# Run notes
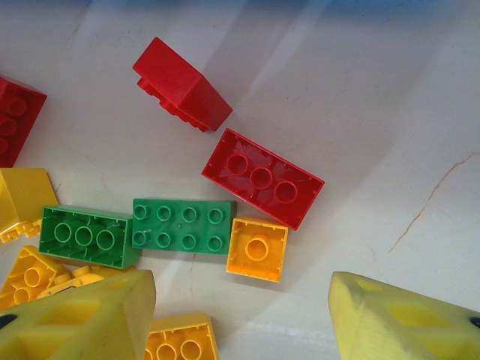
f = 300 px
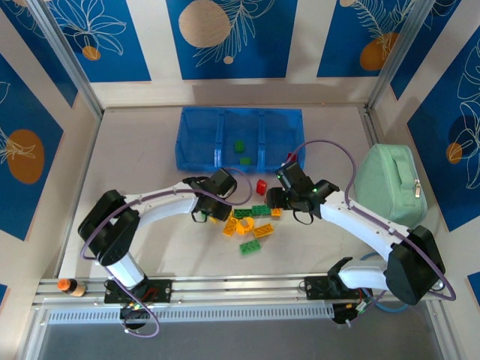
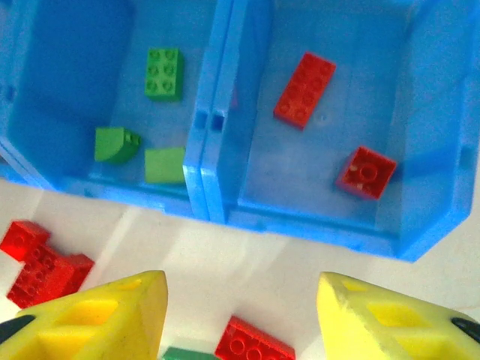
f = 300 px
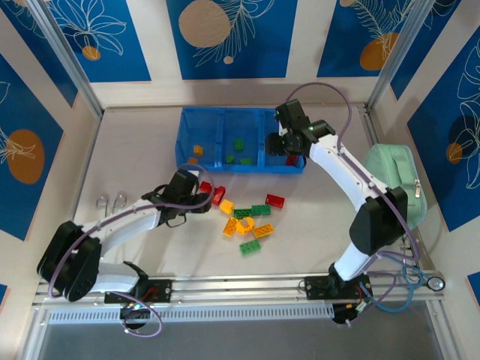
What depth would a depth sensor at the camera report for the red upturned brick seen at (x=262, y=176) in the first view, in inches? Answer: 6.7 inches
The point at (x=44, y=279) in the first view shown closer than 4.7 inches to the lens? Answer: no
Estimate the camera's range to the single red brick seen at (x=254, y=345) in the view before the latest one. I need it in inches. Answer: 9.9 inches
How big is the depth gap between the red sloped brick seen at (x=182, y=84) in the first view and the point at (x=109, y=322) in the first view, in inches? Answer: 2.8 inches
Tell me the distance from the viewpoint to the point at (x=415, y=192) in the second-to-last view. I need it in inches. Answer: 7.9 inches
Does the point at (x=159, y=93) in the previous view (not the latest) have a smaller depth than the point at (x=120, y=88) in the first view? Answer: no
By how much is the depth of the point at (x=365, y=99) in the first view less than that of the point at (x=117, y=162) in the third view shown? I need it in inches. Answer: 4.5 inches
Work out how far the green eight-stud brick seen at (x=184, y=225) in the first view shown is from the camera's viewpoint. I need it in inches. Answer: 7.0 inches
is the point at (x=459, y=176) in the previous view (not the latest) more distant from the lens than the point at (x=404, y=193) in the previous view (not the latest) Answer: no
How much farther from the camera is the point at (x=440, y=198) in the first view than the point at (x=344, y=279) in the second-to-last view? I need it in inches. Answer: 3.3 inches
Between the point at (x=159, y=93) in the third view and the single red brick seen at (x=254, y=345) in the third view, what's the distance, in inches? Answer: 9.8 inches
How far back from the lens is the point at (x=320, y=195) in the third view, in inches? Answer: 10.8 inches
